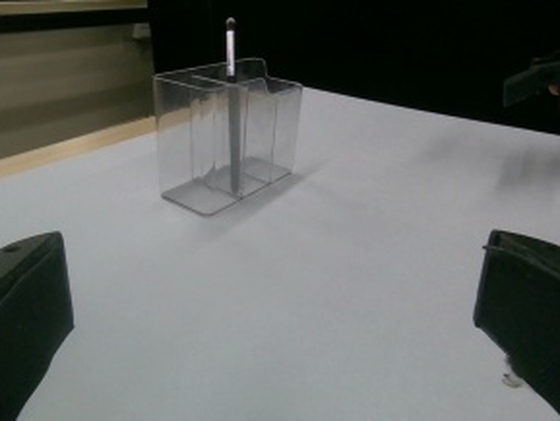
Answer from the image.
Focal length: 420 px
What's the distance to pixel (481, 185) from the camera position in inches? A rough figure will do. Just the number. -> 17
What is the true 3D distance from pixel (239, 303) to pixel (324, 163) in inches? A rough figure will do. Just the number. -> 9
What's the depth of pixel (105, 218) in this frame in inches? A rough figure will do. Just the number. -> 12
